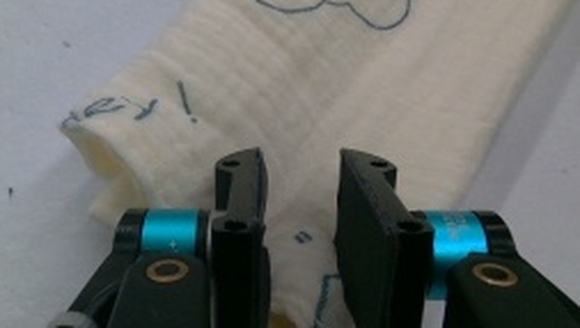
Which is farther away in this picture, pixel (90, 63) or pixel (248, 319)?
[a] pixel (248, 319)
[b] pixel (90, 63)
b
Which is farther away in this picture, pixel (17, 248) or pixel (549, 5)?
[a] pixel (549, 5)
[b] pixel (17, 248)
a
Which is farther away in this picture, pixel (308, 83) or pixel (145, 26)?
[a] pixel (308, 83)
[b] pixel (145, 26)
b
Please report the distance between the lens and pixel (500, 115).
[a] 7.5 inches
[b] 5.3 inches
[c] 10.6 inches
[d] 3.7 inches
b
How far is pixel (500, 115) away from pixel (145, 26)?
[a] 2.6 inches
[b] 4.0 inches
b
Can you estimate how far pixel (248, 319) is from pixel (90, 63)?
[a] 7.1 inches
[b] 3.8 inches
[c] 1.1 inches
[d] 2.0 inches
b
